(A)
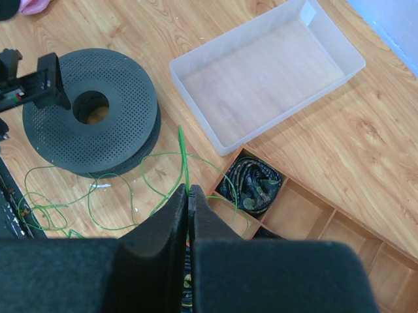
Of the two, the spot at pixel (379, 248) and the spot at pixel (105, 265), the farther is the spot at pixel (379, 248).
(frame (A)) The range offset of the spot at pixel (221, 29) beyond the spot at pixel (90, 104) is 72 mm.
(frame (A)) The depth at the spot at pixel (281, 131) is 498 mm.
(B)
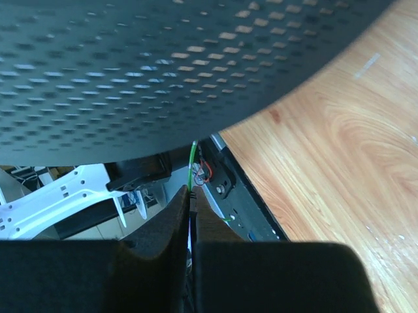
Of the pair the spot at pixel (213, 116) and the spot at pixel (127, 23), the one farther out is the spot at pixel (213, 116).
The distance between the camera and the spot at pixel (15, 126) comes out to 80 mm.
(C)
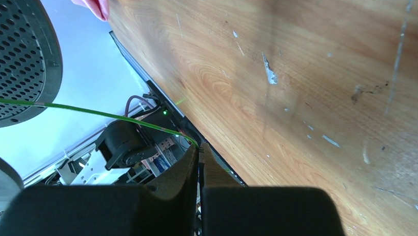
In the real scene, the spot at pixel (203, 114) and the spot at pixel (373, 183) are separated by 199 mm, point to point.
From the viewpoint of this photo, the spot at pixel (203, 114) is 274 mm away.
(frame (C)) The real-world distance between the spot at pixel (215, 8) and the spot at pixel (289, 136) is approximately 83 mm.
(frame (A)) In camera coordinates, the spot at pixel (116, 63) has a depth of 434 mm.
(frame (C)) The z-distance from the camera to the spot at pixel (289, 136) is 131 mm.
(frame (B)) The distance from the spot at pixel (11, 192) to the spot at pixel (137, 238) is 694 mm.
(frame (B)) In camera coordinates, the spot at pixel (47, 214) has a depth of 385 mm.
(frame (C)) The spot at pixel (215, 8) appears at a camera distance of 116 mm.
